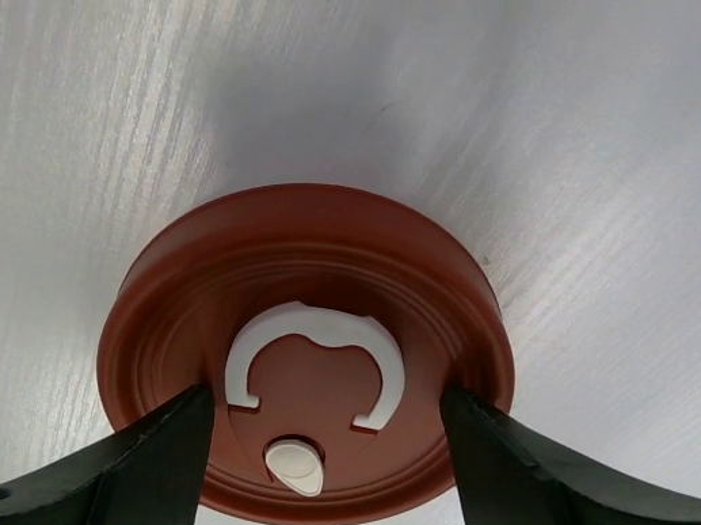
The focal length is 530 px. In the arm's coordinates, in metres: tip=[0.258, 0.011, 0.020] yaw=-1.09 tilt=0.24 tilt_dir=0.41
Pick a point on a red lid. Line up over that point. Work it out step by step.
Red lid: pixel (309, 326)
Spot straight below the gripper: (331, 399)
Error right in the picture: about -0.006 m
Error up in the picture: about 0.029 m
Picture right, in the arm's axes = (cos(yaw), sin(yaw)) = (cos(-1.09), sin(-1.09)) = (0.462, -0.887)
Picture up, in the arm's axes = (-sin(yaw), cos(yaw)) = (0.887, 0.462)
Move = error right * picture right + error up * picture up = -0.006 * (0.462, -0.887) + 0.029 * (0.887, 0.462) = (0.023, 0.019) m
Target = tip + move = (0.258, 0.011) + (0.023, 0.019) = (0.281, 0.030) m
Length of the move = sqrt(0.023^2 + 0.019^2) = 0.030 m
Already lined up (within 0.02 m)? 0.030 >= 0.02, so no
